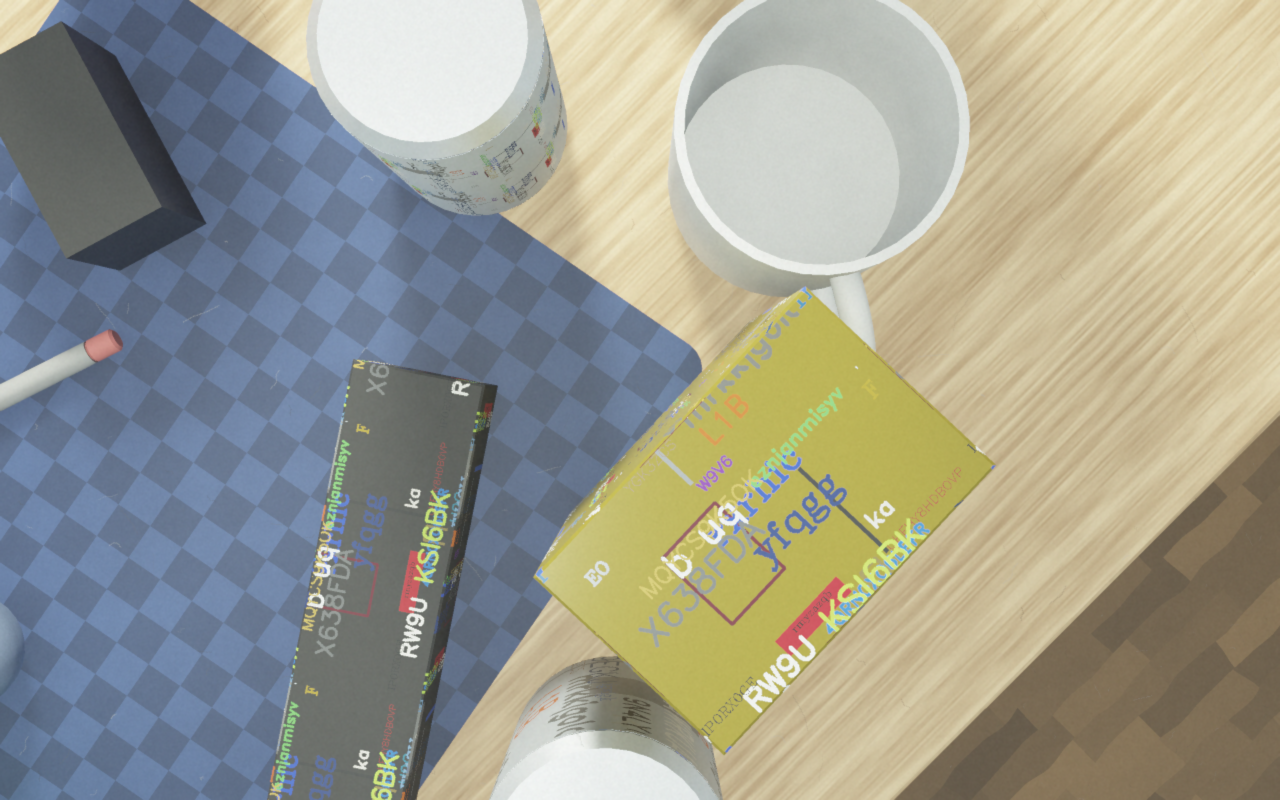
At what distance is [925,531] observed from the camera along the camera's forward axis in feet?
1.002

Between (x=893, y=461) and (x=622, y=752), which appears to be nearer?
(x=893, y=461)

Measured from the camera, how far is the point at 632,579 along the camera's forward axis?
1.003ft

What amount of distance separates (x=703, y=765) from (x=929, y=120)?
0.217m

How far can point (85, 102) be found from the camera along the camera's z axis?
42.5 centimetres

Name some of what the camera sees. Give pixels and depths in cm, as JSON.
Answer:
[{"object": "block", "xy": [90, 151], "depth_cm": 42.5}, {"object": "mug", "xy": [815, 145], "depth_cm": 46.5}]

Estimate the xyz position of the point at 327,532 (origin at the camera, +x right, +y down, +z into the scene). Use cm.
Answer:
(-10.6, 4.5, 42.9)

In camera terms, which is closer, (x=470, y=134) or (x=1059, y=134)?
(x=470, y=134)

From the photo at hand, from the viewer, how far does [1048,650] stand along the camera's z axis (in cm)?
123.2

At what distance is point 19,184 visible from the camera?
1.540ft

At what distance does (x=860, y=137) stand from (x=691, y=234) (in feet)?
0.261

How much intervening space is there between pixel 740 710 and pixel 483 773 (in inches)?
7.71

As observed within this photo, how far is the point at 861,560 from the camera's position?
0.306 m

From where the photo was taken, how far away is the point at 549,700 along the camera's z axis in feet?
1.392

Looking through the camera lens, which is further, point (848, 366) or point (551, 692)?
point (551, 692)

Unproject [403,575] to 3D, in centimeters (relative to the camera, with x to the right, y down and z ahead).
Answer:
(-8.0, 6.0, 42.9)

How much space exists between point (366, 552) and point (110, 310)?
0.140m

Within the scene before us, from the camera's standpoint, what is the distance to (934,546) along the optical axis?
471 millimetres
